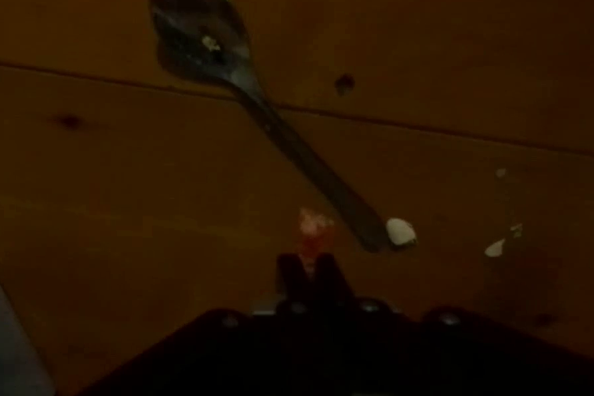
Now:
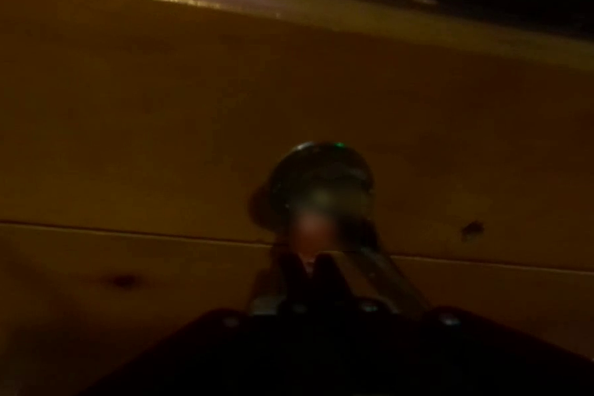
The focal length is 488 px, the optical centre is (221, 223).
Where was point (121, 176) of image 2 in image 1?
[61, 24]
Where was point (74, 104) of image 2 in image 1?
out of view
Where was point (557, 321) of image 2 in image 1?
[447, 188]
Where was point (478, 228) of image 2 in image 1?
[349, 82]
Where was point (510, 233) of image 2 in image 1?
[379, 88]
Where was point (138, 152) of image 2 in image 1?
[71, 4]
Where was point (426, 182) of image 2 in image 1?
[295, 35]
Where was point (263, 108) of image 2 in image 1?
out of view
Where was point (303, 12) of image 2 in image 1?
out of view
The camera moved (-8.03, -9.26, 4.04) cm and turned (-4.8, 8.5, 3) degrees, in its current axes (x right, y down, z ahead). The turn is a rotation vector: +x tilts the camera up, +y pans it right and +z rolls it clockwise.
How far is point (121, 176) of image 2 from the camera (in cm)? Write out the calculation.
Same point in image 1: (61, 24)
Lens distortion: small
With the camera's turn undone = (61, 24) rotated by (4.8, -8.5, -3) degrees = (-45, -29)
Parallax in y = -29 - 176 = -205 px
Pixels from centre = -29 - 223 = -252 px
Depth = (focal length * move down - pixels from centre * move ahead) / parallax = (488 * (-9.26) - (-252) * 4.04) / (-205) = (-4518.88 - (-1018.08)) / (-205) = -3500.8 / (-205) = 17.1 cm
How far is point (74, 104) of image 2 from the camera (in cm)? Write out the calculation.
Same point in image 1: out of view, so can't triangulate
Estimated depth ~ 15.6 cm
